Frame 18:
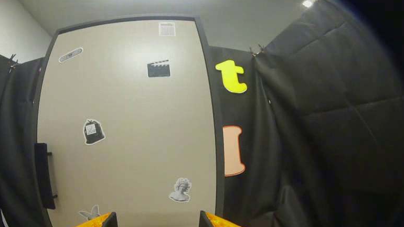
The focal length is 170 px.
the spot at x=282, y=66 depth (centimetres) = 87.6
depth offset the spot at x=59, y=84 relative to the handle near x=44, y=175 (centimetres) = 8.4
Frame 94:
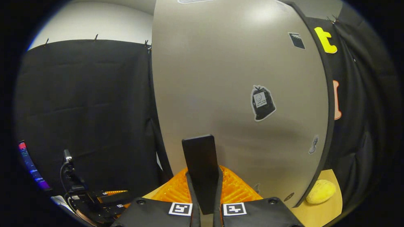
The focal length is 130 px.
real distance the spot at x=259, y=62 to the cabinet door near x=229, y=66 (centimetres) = 3.7
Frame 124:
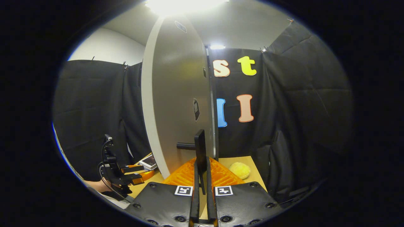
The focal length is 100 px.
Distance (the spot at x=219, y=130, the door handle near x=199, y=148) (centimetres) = 88.6
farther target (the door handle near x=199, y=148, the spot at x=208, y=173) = door handle near x=199, y=148
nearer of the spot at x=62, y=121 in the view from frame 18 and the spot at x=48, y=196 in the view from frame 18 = spot at x=48, y=196 in the view from frame 18
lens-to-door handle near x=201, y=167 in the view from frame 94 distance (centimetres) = 12.2
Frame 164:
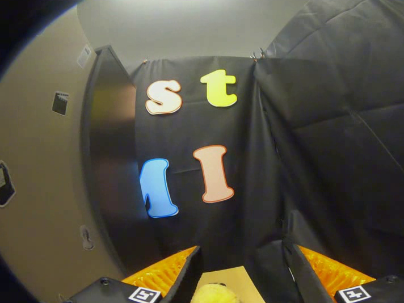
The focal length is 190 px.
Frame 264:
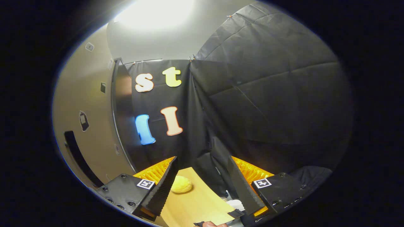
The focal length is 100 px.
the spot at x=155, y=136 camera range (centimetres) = 83.8
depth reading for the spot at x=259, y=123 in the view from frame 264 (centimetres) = 43.1
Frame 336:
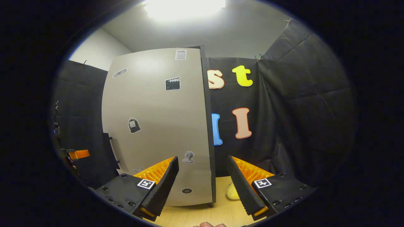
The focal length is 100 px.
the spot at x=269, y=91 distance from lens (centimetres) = 77.8
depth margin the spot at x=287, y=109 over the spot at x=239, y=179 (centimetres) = 48.1
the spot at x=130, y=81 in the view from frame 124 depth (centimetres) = 84.7
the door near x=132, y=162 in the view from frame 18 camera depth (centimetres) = 26.2
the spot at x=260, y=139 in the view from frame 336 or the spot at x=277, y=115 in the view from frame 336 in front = spot at x=277, y=115 in the view from frame 336
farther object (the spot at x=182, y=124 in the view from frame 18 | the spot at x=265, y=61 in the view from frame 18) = spot at x=265, y=61 in the view from frame 18
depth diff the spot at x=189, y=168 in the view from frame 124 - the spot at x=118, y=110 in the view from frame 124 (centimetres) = -73.8
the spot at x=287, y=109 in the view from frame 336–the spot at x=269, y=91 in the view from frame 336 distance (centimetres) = 29.6
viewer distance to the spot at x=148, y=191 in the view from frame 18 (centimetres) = 25.7
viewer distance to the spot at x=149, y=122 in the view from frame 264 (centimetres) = 82.7
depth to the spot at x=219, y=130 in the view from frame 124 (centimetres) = 97.6
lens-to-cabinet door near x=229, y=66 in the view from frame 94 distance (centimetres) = 14.3
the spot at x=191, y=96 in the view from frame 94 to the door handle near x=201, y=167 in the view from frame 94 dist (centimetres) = 9.5
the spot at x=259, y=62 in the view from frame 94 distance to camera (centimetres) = 13.2
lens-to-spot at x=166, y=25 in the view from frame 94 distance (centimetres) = 16.0
